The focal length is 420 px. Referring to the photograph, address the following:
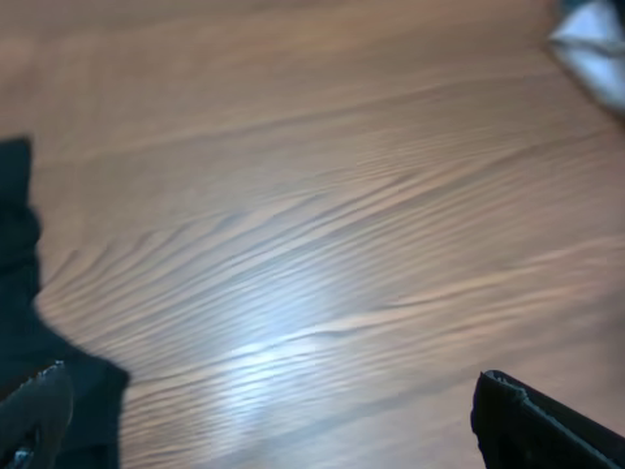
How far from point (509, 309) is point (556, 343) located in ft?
0.170

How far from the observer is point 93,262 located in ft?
1.134

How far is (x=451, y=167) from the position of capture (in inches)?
18.24

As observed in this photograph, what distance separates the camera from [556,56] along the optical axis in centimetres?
56.5

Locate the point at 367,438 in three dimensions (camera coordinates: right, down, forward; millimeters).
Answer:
(44, 164, 343)

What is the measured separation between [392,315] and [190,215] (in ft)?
0.669

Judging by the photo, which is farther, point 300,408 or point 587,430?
point 300,408

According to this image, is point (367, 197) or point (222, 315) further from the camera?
point (367, 197)

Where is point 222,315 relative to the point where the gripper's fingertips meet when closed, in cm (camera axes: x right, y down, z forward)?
(-6.7, 3.5, 25.9)

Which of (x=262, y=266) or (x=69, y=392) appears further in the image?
(x=262, y=266)

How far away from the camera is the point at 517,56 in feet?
1.806

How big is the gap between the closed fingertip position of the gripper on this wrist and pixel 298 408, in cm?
26.7

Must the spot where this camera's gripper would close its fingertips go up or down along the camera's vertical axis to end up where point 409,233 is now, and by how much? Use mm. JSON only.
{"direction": "up", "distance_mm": 35}

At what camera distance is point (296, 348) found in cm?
35.7

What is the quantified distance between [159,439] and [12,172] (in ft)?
0.861

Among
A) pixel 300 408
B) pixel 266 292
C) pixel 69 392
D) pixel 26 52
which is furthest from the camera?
pixel 26 52

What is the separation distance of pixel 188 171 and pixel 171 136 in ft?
0.141

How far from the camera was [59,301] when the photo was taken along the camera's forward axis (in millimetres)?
328

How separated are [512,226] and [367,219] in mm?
155

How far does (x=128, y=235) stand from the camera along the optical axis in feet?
1.184

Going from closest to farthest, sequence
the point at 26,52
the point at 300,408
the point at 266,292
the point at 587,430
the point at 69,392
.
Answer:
the point at 587,430 → the point at 69,392 → the point at 300,408 → the point at 266,292 → the point at 26,52

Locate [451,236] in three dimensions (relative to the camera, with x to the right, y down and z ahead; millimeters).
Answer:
(136, 2, 431)

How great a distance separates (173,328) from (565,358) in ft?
1.165

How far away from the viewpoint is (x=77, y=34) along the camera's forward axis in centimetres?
42.6

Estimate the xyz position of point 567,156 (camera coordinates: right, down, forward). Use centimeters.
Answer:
(28.7, -8.8, 50.3)

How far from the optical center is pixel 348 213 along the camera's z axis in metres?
0.416

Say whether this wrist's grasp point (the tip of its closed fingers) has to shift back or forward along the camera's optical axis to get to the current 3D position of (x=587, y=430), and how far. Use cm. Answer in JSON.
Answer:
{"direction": "back", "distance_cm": 2.5}
